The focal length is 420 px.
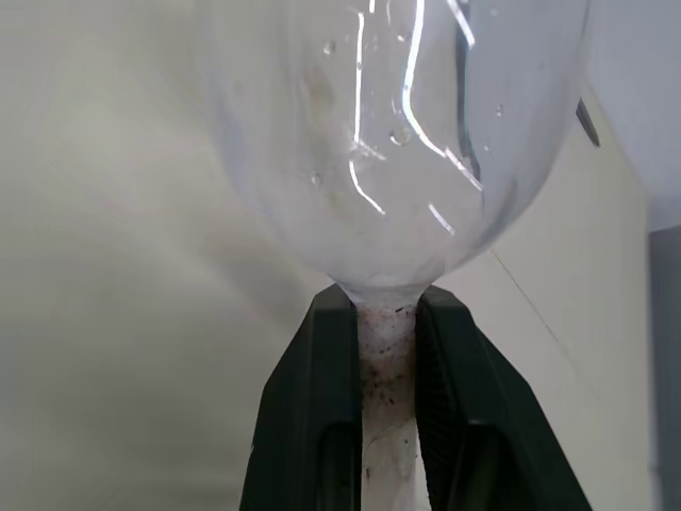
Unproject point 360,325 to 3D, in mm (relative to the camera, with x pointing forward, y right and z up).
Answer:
(77, 4, -12)

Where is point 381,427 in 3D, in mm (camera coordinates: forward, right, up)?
(79, 8, -32)

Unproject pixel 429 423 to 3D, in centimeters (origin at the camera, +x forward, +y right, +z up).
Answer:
(7.1, 1.6, -2.8)

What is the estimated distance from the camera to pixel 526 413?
0.204ft

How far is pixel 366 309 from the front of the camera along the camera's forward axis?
78mm

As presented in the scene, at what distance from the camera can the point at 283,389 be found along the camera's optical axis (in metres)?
0.07

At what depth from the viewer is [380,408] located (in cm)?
7.9

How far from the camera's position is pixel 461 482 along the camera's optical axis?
64 millimetres

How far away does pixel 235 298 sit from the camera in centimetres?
13.1

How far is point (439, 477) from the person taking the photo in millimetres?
67

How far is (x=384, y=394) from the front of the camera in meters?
0.08

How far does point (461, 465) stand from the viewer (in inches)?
2.46
